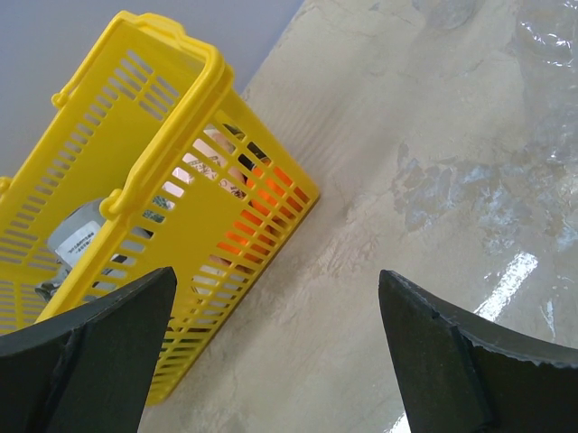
- proximity winner the spot at pixel (172,229) vs the yellow basket at pixel (172,162): the yellow basket at pixel (172,162)
- measured depth of the spot at pixel (143,72): 50.7 centimeters
- distance the yellow basket at pixel (172,162) to the spot at pixel (343,281): 23.3 centimeters
- depth at the spot at pixel (223,400): 44.6 centimeters
- distant one of the spot at pixel (158,294), the spot at pixel (108,245): the spot at pixel (108,245)
- sensor-to-spot at pixel (559,225) distance: 31.2 centimeters
